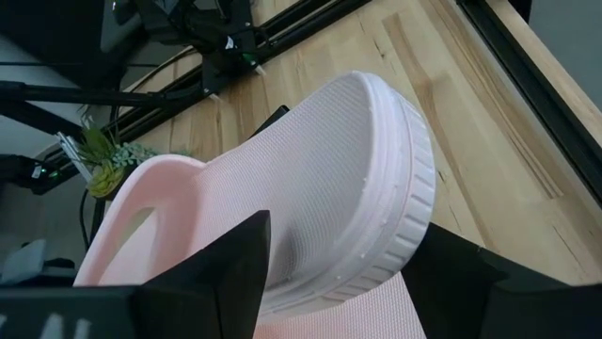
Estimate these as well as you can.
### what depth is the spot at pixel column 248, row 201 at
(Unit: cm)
14.9 cm

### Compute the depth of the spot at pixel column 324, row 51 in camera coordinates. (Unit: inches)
19.3 in

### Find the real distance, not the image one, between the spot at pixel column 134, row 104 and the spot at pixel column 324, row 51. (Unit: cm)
37.3 cm

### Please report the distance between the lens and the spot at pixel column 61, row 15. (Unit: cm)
236.3 cm

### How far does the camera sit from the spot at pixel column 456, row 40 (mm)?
387 mm

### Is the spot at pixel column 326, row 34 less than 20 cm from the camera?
No

